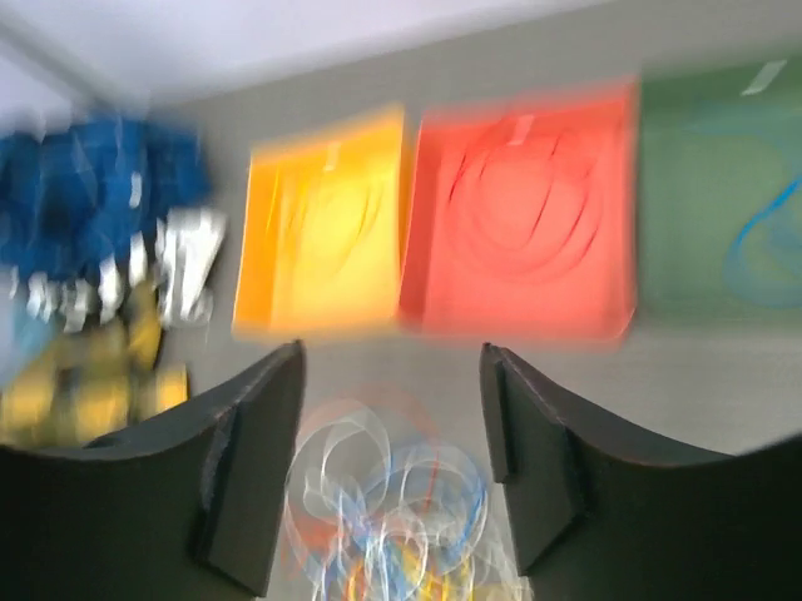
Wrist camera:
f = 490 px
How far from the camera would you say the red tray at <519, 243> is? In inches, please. 17.6 inches
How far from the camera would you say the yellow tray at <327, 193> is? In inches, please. 21.8 inches
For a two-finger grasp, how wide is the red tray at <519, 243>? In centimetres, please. 19.6 centimetres
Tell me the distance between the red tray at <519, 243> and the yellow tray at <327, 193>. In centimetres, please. 23.0 centimetres
